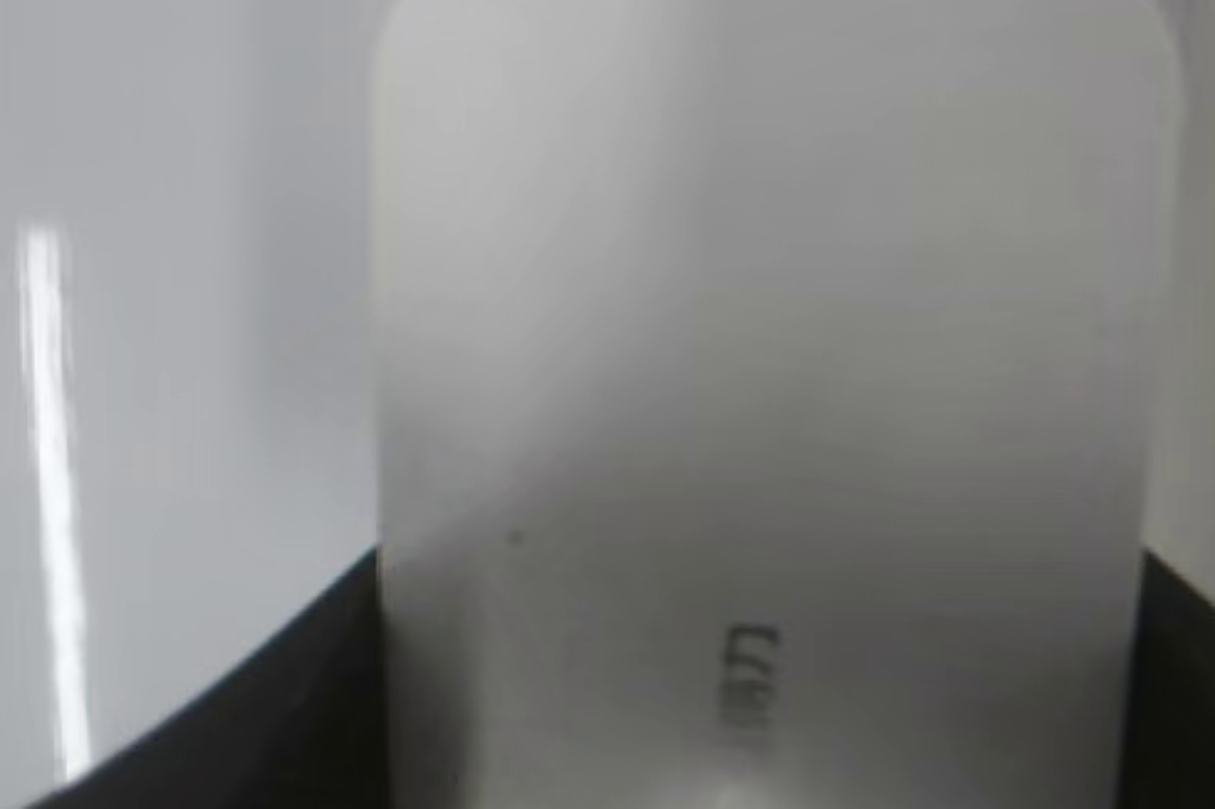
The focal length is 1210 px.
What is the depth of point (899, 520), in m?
0.09
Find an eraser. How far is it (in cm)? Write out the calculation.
Location: (778, 308)
Edge pixels: (382, 446), (1146, 446)
Size in pixels = 1146 - 382 = 764 px
Actual size ≈ 5.9 cm
Distance from the camera = focal length · actual size / size in pixels = 1210 · 5.9 / 764 = 9.3 cm
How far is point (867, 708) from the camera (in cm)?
9.5
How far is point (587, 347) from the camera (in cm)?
9.1
